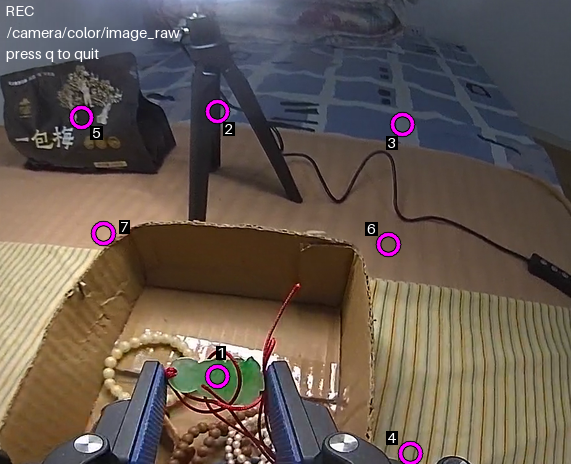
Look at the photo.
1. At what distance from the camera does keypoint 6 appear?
0.332 metres
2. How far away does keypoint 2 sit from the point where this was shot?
0.300 metres
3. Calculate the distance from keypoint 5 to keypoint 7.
0.160 metres
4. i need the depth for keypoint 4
0.189 metres
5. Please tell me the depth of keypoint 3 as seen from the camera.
0.559 metres
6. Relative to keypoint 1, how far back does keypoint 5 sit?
0.279 metres
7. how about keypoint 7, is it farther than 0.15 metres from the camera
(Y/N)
Y
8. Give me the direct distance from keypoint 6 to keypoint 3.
0.304 metres
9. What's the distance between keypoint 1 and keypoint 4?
0.152 metres
